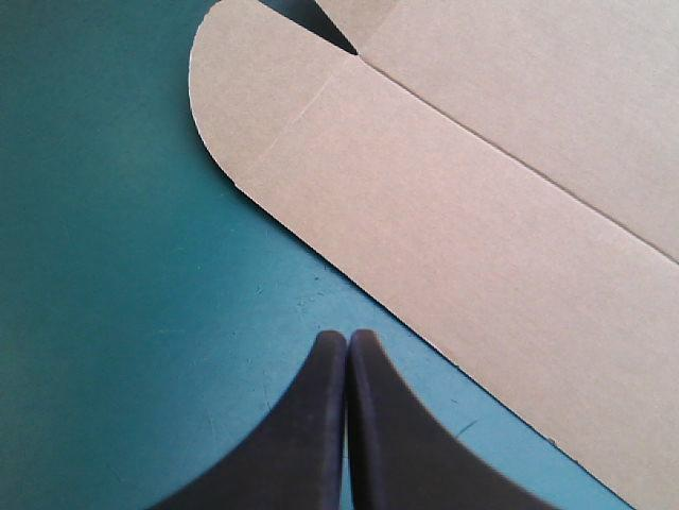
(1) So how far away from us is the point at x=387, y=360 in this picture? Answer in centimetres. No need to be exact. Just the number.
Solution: 10
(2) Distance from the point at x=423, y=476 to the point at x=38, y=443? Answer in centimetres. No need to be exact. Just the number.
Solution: 21
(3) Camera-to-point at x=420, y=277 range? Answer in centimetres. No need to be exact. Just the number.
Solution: 26
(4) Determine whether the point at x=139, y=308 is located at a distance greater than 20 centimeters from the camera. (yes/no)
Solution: Yes.
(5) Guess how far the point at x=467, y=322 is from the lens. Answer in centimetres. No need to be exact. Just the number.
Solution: 25
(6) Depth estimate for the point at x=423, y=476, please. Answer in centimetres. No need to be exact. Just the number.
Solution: 7
